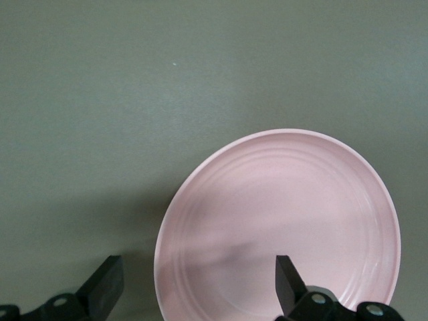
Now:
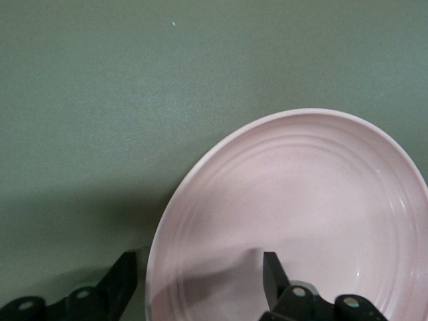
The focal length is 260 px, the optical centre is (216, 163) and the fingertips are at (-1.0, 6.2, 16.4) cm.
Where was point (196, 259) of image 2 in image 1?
[195, 247]
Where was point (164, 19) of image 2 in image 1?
[165, 60]
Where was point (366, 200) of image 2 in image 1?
[338, 200]
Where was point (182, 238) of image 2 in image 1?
[183, 230]
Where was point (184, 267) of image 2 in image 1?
[185, 254]
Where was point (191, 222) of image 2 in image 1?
[190, 218]
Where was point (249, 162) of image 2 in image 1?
[236, 171]
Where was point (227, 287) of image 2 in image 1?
[222, 272]
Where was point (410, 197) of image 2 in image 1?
[375, 198]
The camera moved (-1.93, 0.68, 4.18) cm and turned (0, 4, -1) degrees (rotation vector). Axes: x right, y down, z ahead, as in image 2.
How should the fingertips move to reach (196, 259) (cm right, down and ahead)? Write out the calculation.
In image 1: (195, 247)
Lens distortion: small
With the camera's turn undone = (195, 247) rotated by (0, -4, 1) degrees = (175, 247)
Shift in x = 175 - 196 = -21 px
Pixels from centre = 175 - 216 = -41 px
Depth = (focal length × move right - pixels from centre × move ahead) / shift = (260 × (-1.93) - (-41) × 4.18) / (-21) = (-501.8 - (-171.38)) / (-21) = -330.42 / (-21) = 15.7 cm
Right of the camera = (x - centre x) × depth / focal length = (196 - 216) × 15.7 / 260 = -1.2 cm
Down from the camera = (y - centre y) × depth / focal length = (259 - 163) × 15.7 / 260 = 5.8 cm
From the fingertips = (right, down, depth) - fingertips = (-1.2, 5.8, 15.7) - (-1.0, 6.2, 16.4) = (-0.2, -0.4, -0.7) cm
Between the fingers? yes
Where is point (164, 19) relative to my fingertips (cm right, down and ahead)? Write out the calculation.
In image 1: (165, 60)
Lens distortion: small
With the camera's turn undone = (165, 60) rotated by (0, -4, 1) degrees = (148, 57)
Shift in y = 57 - 19 = 38 px
Pixels from centre = 57 - 163 = -106 px
Depth = (focal length × move down - pixels from centre × move ahead) / shift = (260 × 0.68 - (-106) × 4.18) / 38 = (176.8 - (-443.08)) / 38 = 619.88 / 38 = 16.3 cm
Right of the camera = (x - centre x) × depth / focal length = (164 - 216) × 16.3 / 260 = -3.3 cm
Down from the camera = (y - centre y) × depth / focal length = (19 - 163) × 16.3 / 260 = -9.0 cm
From the fingertips = (right, down, depth) - fingertips = (-3.3, -9.0, 16.3) - (-1.0, 6.2, 16.4) = (-2.3, -15.2, -0.1) cm
Between the fingers? no
